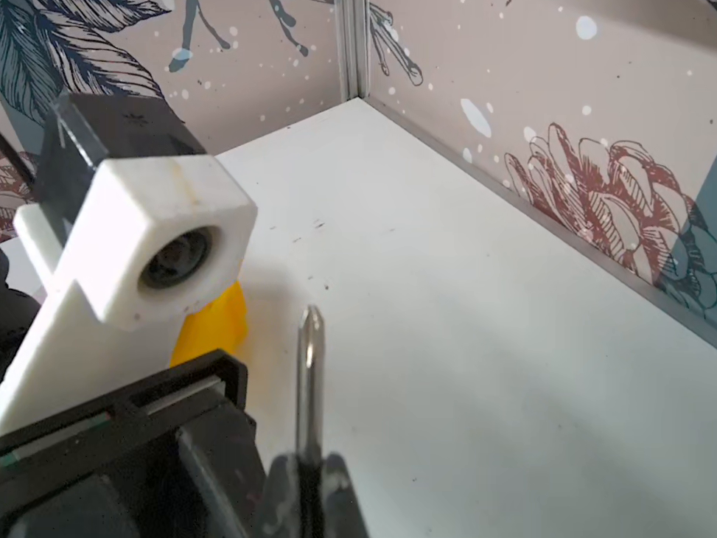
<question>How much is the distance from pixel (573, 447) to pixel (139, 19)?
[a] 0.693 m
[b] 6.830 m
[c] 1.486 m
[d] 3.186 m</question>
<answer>a</answer>
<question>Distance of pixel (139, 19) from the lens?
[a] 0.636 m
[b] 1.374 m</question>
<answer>a</answer>
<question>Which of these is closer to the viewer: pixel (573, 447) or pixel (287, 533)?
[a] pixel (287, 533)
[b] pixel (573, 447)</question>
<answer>a</answer>
